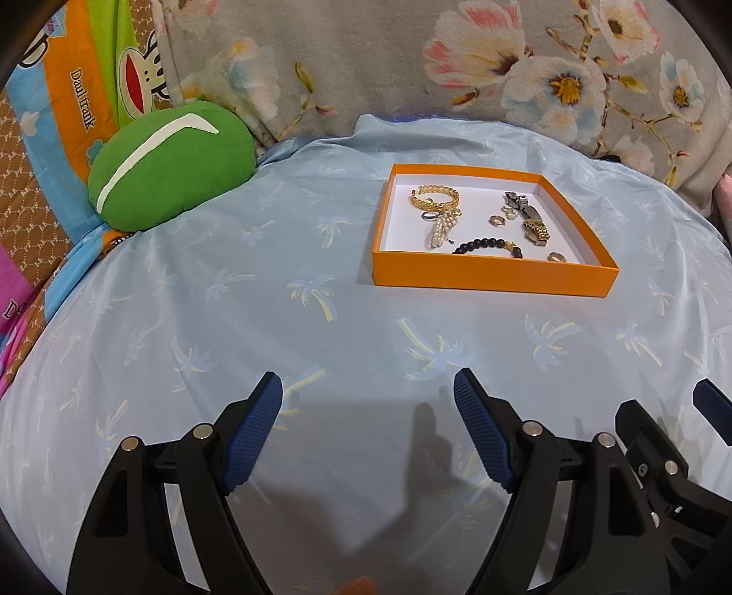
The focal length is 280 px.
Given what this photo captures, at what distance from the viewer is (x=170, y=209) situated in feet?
1.242

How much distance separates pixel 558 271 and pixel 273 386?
199 mm

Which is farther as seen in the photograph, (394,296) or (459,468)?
(394,296)

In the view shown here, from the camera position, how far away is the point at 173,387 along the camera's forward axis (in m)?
0.153

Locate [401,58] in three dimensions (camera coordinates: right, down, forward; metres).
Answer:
(0.060, -0.403, 0.345)

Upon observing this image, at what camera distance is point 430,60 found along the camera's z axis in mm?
337

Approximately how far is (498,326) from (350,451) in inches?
4.83

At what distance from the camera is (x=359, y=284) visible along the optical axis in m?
0.217

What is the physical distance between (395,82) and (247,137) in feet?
1.000

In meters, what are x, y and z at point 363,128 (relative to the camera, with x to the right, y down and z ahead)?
(-0.004, -0.284, 0.413)

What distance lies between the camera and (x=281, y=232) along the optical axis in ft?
0.943

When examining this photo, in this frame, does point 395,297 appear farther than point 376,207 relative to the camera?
No

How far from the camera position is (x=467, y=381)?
0.098m

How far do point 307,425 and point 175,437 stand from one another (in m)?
0.087

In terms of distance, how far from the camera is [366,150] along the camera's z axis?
421 millimetres

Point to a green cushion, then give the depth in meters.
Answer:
[172,165], 0.363 meters

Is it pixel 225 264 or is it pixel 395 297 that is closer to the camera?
pixel 395 297

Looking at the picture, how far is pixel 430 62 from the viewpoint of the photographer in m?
0.340
